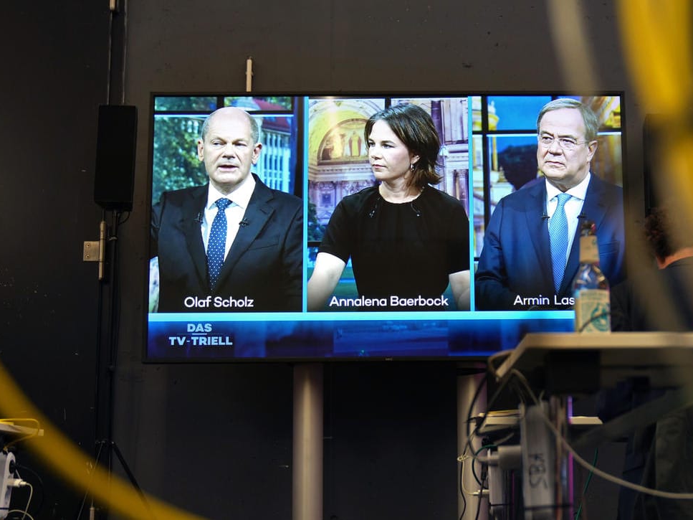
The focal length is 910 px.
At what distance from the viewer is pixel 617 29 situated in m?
4.31

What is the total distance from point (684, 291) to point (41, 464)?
2800 mm

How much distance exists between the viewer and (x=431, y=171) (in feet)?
12.5

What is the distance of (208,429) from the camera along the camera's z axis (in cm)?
403

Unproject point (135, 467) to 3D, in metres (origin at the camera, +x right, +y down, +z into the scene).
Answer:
(-0.93, 0.91, 3.99)

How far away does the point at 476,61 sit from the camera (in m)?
4.30

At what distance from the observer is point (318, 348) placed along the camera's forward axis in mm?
3653

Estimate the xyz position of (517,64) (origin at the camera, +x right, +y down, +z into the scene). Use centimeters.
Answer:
(81, -92, 430)

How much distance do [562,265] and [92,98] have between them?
2261 millimetres

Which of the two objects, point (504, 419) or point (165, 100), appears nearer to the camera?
point (504, 419)

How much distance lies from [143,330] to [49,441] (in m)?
0.77

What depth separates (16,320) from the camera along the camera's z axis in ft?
13.3

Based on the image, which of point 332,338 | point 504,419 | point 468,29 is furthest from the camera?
point 468,29

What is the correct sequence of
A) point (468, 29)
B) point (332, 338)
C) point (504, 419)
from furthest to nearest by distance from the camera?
point (468, 29)
point (332, 338)
point (504, 419)

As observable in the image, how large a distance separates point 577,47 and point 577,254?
47.1 inches

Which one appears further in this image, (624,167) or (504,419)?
(624,167)

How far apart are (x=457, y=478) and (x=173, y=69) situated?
2289 millimetres

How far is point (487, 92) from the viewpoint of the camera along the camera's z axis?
384cm

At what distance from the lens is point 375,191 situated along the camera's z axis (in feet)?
12.4

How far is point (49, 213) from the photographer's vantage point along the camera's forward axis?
413 centimetres

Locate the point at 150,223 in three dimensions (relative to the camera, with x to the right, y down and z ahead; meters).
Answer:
(-0.82, -0.15, 3.77)

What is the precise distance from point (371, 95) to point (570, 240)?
3.37ft
